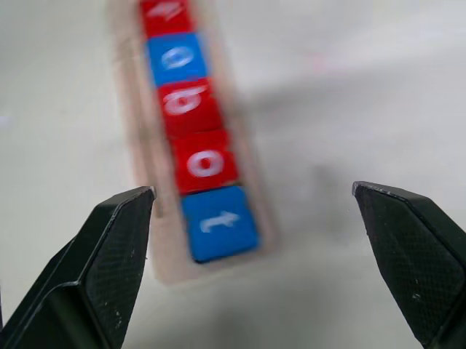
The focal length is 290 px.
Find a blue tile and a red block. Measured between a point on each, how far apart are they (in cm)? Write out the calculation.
Blue tile: at (222, 230), depth: about 14.9 cm
Red block: at (204, 159), depth: about 16.0 cm
Difference in the image plane: about 3.9 cm
Depth difference = 16.0 - 14.9 = 1.1 cm
Straight-line distance = sqrt(difference in the image plane^2 + depth difference^2) = sqrt(3.9^2 + 1.1^2) = 4.1 cm
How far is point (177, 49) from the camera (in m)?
0.17
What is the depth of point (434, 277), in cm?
6.4
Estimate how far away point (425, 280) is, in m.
0.07
